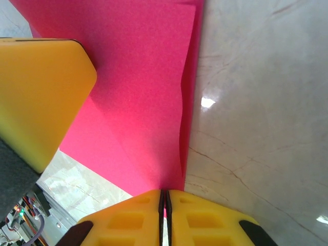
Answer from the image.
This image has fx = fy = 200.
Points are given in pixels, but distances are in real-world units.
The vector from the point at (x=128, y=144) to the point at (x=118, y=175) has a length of one inch.
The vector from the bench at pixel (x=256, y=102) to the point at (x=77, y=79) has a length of two inches.
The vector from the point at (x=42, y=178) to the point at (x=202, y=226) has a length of eleven inches.
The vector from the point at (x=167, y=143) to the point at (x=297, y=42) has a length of two inches.
